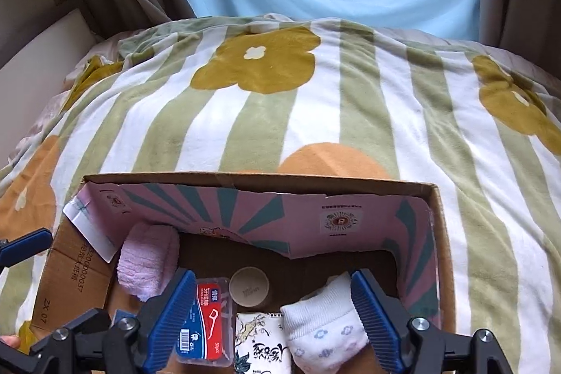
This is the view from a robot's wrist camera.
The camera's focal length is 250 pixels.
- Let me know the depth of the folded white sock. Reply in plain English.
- Roughly 153 millimeters from the viewpoint.
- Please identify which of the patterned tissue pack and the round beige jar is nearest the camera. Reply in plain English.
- The patterned tissue pack is nearer.
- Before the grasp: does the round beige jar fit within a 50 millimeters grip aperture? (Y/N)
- Y
